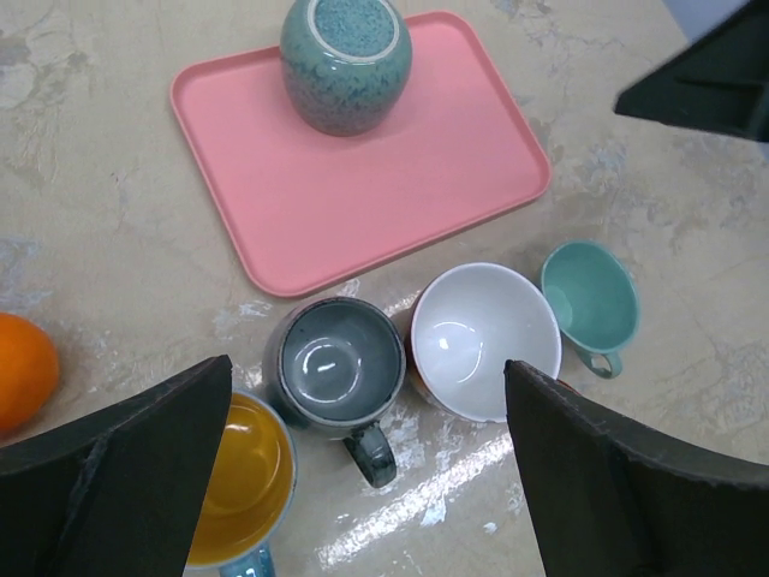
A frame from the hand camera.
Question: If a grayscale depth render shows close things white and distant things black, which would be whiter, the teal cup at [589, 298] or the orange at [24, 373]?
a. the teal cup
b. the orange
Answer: b. the orange

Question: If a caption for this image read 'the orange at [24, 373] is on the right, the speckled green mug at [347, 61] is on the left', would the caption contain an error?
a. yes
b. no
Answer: a. yes

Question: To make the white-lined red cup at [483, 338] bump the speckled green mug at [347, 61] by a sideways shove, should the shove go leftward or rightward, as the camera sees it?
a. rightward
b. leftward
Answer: b. leftward

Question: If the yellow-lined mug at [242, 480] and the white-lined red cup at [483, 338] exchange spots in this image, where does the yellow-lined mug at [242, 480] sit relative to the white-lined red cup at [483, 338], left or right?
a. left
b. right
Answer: b. right

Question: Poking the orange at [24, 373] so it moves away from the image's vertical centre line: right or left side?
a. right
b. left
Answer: a. right

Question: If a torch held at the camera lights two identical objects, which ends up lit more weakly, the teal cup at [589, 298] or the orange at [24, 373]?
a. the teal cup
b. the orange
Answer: a. the teal cup

